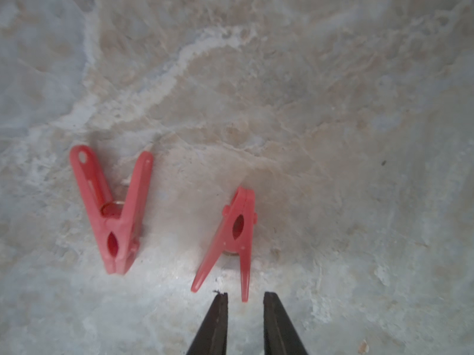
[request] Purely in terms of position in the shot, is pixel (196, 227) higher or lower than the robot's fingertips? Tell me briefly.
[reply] Pixel (196, 227) is higher in the shot.
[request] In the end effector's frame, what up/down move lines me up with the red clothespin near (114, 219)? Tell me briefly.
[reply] Shift 3.6 centimetres up.
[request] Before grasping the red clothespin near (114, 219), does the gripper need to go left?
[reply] yep
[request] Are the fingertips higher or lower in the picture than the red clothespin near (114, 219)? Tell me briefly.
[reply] In the picture, the fingertips appear lower than the red clothespin near (114, 219).
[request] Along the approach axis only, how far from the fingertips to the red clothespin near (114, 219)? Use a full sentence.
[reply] To be level with the red clothespin near (114, 219), the gripper must still advance 1.0 centimetres.
